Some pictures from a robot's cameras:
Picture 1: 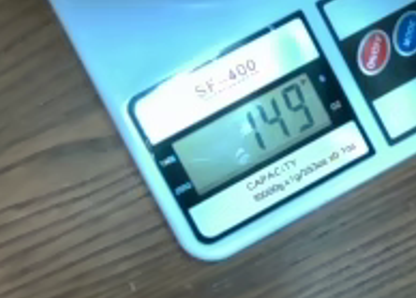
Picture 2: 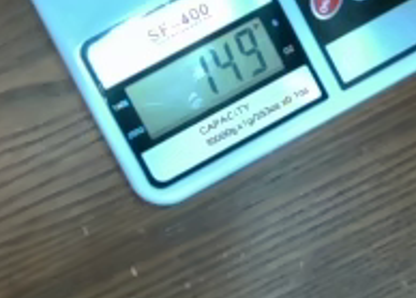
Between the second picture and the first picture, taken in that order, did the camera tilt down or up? up
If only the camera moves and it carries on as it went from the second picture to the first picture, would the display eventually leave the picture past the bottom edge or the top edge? the bottom edge
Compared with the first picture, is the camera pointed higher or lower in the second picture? lower
